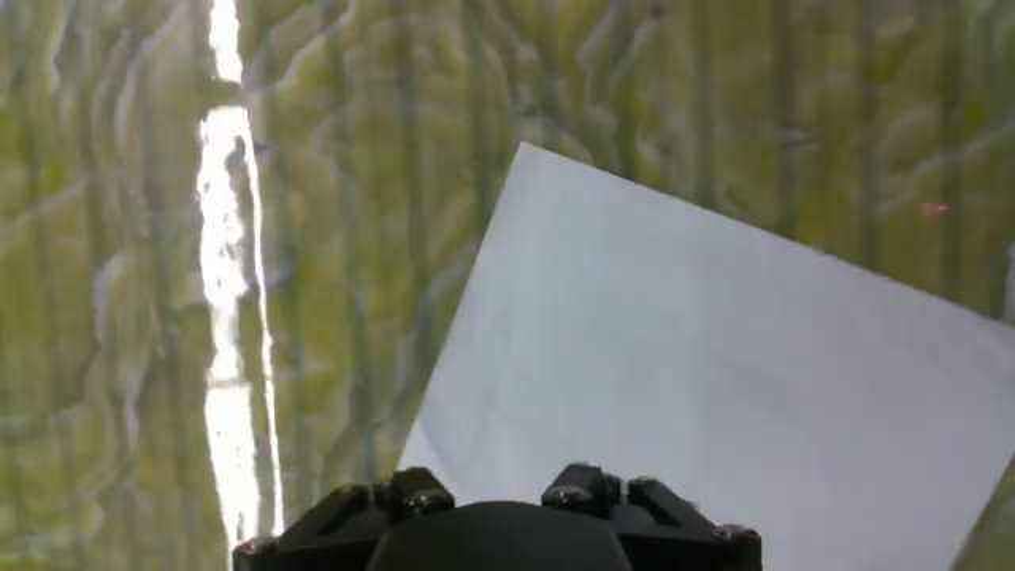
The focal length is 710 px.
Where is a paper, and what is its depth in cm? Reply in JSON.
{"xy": [674, 349], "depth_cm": 39.2}
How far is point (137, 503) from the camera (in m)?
0.46
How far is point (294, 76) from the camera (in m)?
0.41
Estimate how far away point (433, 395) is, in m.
0.42
